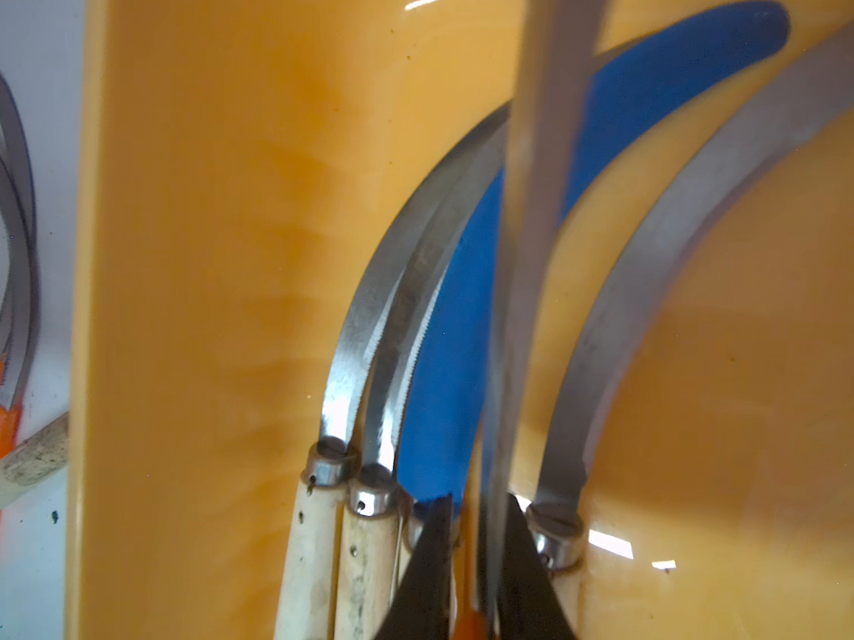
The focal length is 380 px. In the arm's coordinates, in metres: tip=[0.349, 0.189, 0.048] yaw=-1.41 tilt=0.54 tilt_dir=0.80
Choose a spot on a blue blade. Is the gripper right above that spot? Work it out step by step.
Blue blade: pixel (707, 47)
Where the gripper would land: (513, 464)
Offset right in the image ≈ 0.051 m
Offset up in the image ≈ 0.111 m
Image right, in the arm's axes = (cos(yaw), sin(yaw)) = (cos(-1.41), sin(-1.41)) = (0.160, -0.987)
Image up, in the arm's axes = (-sin(yaw), cos(yaw)) = (0.987, 0.160)
Move = offset right × image right + offset up × image up = 0.051 × (0.160, -0.987) + 0.111 × (0.987, 0.160) = (0.118, -0.033) m
New position = tip + move = (0.349, 0.189) + (0.118, -0.033) = (0.467, 0.156) m
Distance to move = √(0.118² + (-0.033)²) = 0.123 m
Lined up (within 0.02 m)? 0.123 ≥ 0.02, so no
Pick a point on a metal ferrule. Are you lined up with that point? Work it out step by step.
Metal ferrule: pixel (555, 525)
Where the gripper would land: (513, 464)
Offset right in the image ≈ 0.016 m
Offset up in the image ≈ -0.010 m
Image right, in the arm's axes = (cos(yaw), sin(yaw)) = (cos(-1.41), sin(-1.41)) = (0.160, -0.987)
Image up, in the arm's axes = (-sin(yaw), cos(yaw)) = (0.987, 0.160)
Move = offset right × image right + offset up × image up = 0.016 × (0.160, -0.987) + (-0.010) × (0.987, 0.160) = (-0.007, -0.017) m
New position = tip + move = (0.349, 0.189) + (-0.007, -0.017) = (0.342, 0.172) m
Distance to move = √((-0.007)² + (-0.017)²) = 0.018 m
Lined up (within 0.02 m)? 0.018 < 0.02, so yes
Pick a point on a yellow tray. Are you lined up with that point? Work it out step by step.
Yellow tray: pixel (836, 376)
Where the gripper would land: (513, 464)
Offset right in the image ≈ 0.083 m
Offset up in the image ≈ 0.033 m
Image right, in the arm's axes = (cos(yaw), sin(yaw)) = (cos(-1.41), sin(-1.41)) = (0.160, -0.987)
Image up, in the arm's axes = (-sin(yaw), cos(yaw)) = (0.987, 0.160)
Move = offset right × image right + offset up × image up = 0.083 × (0.160, -0.987) + 0.033 × (0.987, 0.160) = (0.046, -0.077) m
New position = tip + move = (0.349, 0.189) + (0.046, -0.077) = (0.395, 0.112) m
Distance to move = √(0.046² + (-0.077)²) = 0.090 m
Lined up (within 0.02 m)? 0.090 ≥ 0.02, so no
